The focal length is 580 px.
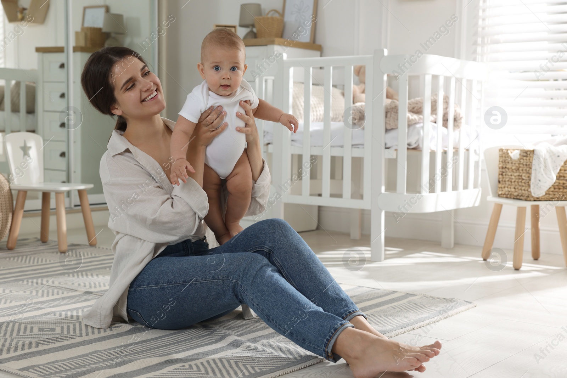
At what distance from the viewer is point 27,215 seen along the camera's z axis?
3156mm

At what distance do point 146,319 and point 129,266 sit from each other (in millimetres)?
146

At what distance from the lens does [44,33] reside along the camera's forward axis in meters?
3.29

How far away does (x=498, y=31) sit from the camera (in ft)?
9.15

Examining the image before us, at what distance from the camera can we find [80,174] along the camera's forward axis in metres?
3.51

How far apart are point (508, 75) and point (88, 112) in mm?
2386

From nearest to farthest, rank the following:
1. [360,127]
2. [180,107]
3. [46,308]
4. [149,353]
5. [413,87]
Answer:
[149,353] → [46,308] → [360,127] → [413,87] → [180,107]

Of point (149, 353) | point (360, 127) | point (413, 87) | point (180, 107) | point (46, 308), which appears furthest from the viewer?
point (180, 107)

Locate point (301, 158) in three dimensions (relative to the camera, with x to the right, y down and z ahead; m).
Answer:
(0.10, -0.17, 3.27)

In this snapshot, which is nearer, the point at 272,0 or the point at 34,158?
the point at 34,158

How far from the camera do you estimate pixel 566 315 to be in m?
1.61

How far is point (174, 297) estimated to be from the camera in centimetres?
124

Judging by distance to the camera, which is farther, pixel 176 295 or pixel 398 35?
pixel 398 35

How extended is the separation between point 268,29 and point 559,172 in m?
1.82

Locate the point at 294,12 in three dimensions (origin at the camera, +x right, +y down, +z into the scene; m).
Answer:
(0.06, -1.05, 3.44)

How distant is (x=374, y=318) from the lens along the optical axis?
1526 millimetres

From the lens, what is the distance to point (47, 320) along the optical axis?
1.48 m

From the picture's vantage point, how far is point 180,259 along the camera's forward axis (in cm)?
127

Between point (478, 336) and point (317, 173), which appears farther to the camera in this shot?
point (317, 173)

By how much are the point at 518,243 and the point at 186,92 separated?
249cm

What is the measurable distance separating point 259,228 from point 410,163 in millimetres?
1978

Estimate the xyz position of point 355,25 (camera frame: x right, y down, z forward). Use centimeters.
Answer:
(40, -91, 322)

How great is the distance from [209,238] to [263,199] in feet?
2.35
